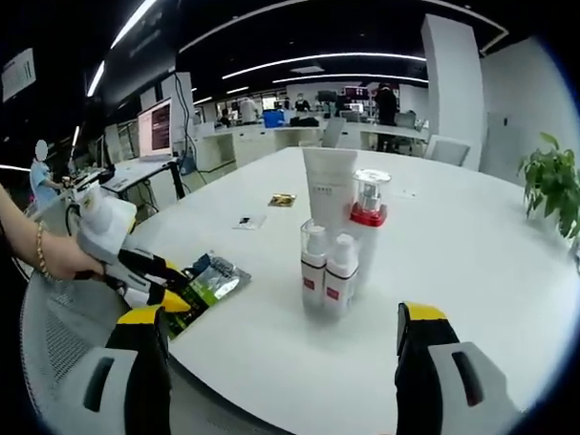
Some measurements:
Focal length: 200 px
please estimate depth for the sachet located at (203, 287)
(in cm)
28.8
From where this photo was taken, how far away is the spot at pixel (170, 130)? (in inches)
23.1
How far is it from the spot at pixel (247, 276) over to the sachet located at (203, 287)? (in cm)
7.5
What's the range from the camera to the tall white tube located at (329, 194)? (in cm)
22.3
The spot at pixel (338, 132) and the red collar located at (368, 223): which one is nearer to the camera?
red collar located at (368, 223)
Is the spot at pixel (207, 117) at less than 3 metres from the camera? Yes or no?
No.
